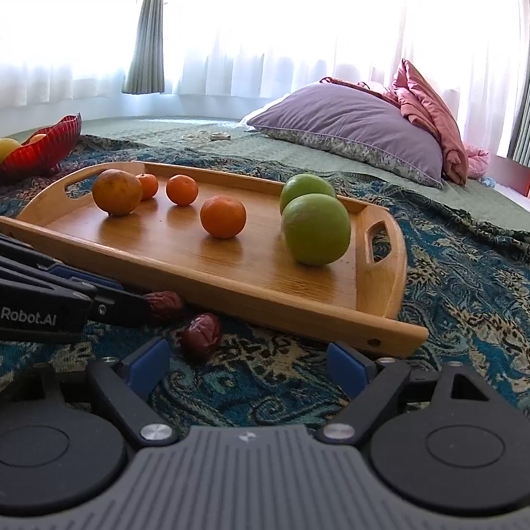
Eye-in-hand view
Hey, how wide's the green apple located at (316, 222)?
5.1 cm

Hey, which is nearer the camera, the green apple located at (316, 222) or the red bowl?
the green apple

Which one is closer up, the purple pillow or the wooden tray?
the wooden tray

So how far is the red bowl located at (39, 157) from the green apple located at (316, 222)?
44.4 cm

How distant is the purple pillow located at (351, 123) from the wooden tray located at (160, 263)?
84.5 cm

